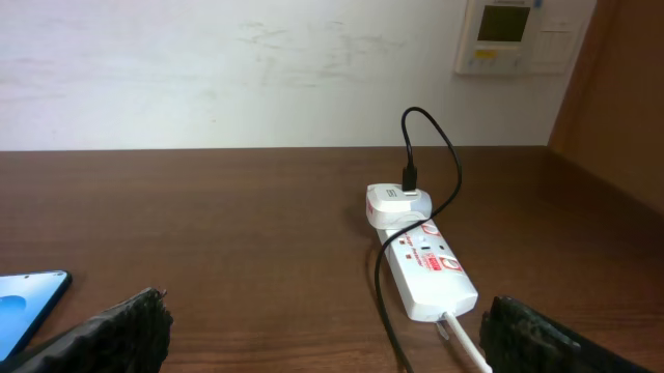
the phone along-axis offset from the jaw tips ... 15.7 cm
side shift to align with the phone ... left by 26.6 cm
